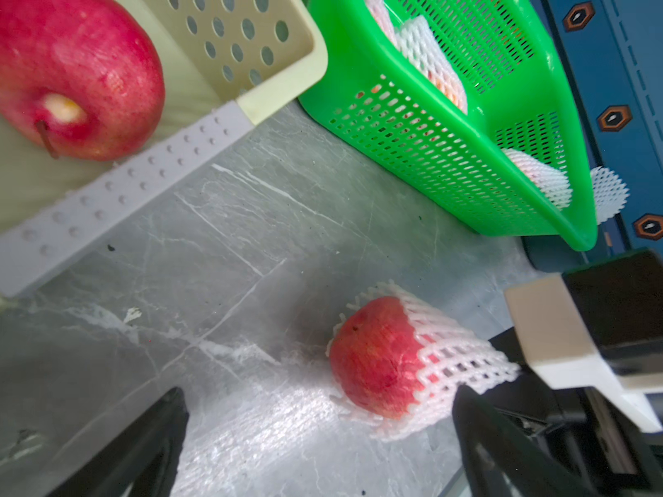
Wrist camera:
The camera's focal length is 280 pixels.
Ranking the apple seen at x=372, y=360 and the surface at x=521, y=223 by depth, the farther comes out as the surface at x=521, y=223.
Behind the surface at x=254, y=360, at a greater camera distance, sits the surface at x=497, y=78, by 8.8 inches.
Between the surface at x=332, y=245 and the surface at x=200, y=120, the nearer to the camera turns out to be the surface at x=200, y=120.
